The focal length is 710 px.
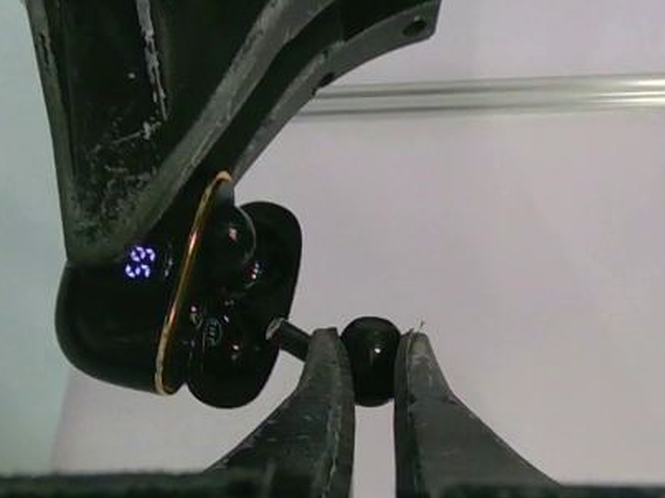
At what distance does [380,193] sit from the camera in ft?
2.734

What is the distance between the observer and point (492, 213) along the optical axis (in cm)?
80.1

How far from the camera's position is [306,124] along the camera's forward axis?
2.935ft

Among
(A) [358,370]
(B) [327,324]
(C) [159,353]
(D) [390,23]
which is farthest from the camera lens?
(B) [327,324]

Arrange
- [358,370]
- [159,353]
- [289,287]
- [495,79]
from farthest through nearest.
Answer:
[495,79]
[289,287]
[159,353]
[358,370]

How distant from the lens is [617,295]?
2.411ft

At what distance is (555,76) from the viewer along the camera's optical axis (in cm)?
85.2

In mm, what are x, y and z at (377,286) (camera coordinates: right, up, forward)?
(50, -41, 779)

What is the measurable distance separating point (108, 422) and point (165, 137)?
2.165ft

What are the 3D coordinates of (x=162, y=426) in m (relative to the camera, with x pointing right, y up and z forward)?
(-0.175, -0.184, 0.744)

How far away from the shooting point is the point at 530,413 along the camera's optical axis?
689 millimetres

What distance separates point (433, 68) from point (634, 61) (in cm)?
24.0

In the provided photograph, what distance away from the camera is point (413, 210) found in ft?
2.683

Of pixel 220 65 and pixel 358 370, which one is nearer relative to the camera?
pixel 358 370

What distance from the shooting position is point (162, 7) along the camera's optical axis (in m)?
0.164

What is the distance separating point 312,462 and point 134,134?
0.103 m

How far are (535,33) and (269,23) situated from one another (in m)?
0.709

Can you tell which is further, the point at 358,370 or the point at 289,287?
the point at 289,287

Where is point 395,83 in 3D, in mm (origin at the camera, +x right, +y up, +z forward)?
(78, 204, 877)

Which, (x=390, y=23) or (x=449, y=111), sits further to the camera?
(x=449, y=111)

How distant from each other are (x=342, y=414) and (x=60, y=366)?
72.5cm

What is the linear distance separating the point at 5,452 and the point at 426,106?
0.591 m

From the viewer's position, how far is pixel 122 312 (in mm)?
155
